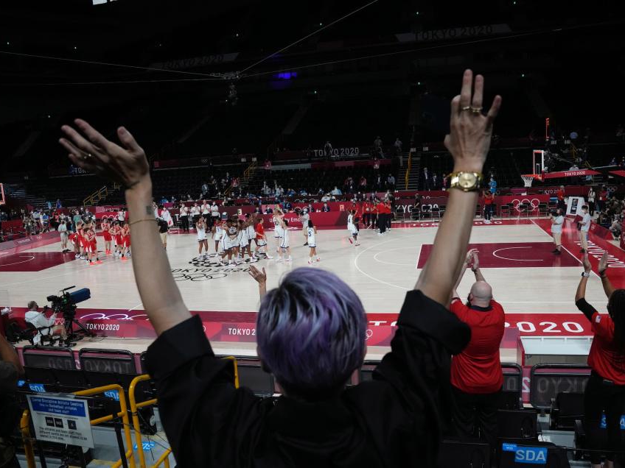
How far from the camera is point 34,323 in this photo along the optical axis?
35.9 ft

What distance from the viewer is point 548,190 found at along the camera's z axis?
2965 cm

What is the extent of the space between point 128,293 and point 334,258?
741 centimetres

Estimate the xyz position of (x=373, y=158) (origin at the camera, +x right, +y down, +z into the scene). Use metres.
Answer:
(4.69, -5.81, 37.87)

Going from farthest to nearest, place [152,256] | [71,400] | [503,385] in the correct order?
[503,385] → [71,400] → [152,256]

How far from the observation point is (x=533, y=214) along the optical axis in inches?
1118

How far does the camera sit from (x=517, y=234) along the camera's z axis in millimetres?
22004

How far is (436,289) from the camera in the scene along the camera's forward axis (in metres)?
1.44

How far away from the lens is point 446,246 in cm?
149

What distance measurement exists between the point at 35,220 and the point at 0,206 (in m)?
9.08

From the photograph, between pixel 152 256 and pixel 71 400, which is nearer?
pixel 152 256

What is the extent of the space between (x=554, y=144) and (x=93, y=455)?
113ft

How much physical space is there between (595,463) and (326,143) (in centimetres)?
3728

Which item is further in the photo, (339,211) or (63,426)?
(339,211)

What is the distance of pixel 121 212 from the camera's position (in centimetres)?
3310

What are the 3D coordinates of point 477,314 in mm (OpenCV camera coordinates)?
(1547, 754, 4583)

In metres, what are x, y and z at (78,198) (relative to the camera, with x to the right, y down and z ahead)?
(-19.78, -3.02, 41.99)

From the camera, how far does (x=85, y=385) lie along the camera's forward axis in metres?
6.72

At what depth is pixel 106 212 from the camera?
35.3 metres

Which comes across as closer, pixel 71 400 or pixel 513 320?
pixel 71 400

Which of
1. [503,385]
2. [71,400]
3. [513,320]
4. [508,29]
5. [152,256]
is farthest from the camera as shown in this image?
[508,29]

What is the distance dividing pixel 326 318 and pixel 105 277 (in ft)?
60.2

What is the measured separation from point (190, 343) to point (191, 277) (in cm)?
1611
